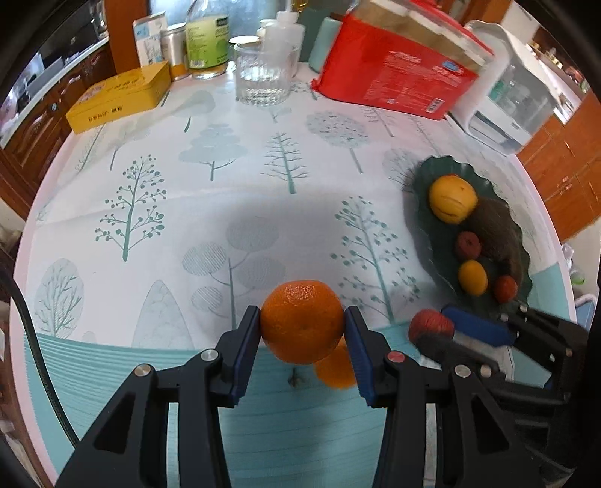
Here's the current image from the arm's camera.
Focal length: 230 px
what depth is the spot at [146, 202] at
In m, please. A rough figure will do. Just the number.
0.18
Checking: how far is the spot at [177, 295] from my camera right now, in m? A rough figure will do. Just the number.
0.16
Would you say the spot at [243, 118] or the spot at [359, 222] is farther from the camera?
spot at [243, 118]
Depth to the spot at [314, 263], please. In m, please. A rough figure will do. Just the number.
0.19
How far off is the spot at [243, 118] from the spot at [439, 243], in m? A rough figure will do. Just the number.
0.27
